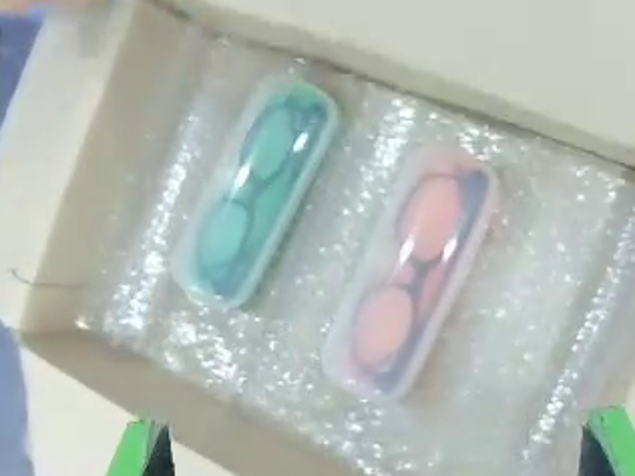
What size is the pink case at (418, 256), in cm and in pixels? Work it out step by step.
Real span ≈ 16.8 cm
Endpoints: (357, 390), (465, 154)
Apparent span = √((465 − 357)² + (390 − 154)²) = 260 px
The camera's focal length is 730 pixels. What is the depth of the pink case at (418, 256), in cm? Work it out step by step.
Depth = focal length × real span / apparent span = 730 × 16.8 / 260 = 47.2 cm
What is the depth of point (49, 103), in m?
0.465
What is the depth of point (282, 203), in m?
0.463
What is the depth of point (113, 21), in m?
0.439
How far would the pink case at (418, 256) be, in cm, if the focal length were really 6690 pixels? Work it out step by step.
Depth = focal length × real span / apparent span = 6690 × 16.8 / 260 = 432.3 cm
